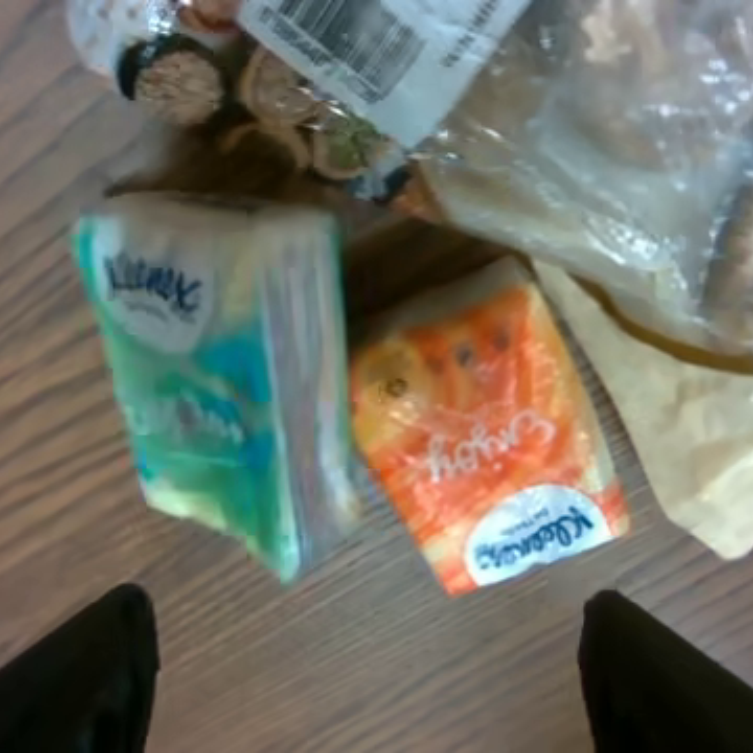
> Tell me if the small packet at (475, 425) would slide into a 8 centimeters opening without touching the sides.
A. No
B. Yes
B
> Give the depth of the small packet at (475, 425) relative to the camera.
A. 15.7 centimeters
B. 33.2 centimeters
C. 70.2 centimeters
A
